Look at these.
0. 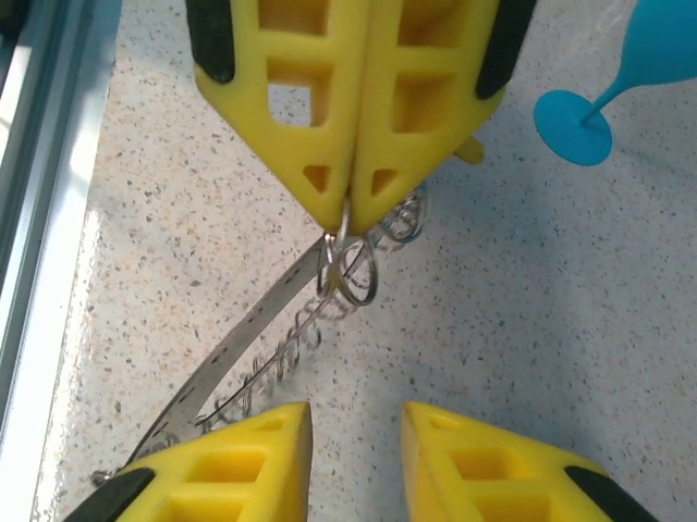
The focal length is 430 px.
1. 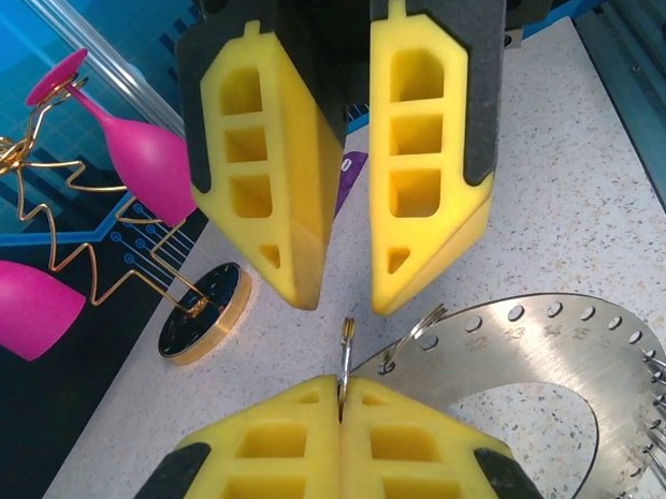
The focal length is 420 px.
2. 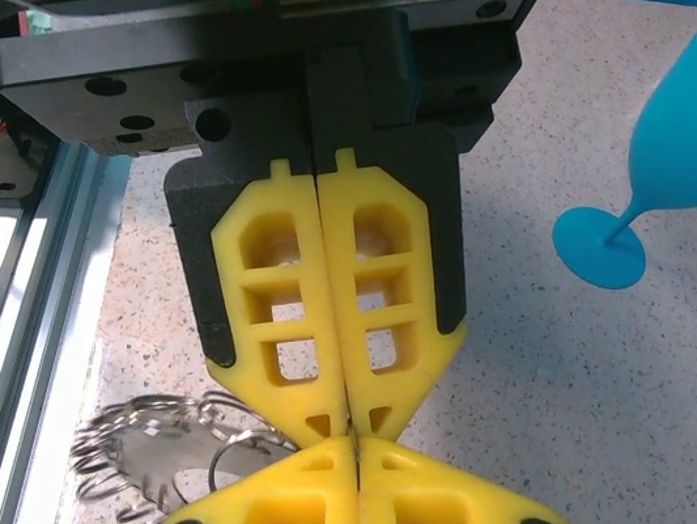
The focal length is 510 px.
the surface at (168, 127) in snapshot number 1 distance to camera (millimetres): 834
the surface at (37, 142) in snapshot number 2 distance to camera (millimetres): 367
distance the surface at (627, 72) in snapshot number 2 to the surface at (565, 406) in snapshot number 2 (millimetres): 380
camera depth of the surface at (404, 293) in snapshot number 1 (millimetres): 91
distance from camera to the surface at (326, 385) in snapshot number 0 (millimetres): 239
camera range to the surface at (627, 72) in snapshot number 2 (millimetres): 523
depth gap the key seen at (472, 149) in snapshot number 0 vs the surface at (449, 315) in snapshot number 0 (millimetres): 47
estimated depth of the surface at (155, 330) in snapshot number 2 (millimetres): 311
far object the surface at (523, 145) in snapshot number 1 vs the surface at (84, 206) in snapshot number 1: surface at (84, 206) in snapshot number 1
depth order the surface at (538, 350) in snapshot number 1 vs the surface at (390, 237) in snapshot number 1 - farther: surface at (538, 350) in snapshot number 1
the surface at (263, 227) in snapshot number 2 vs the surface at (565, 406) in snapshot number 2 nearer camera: surface at (263, 227) in snapshot number 2
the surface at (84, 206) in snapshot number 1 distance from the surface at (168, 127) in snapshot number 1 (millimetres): 243
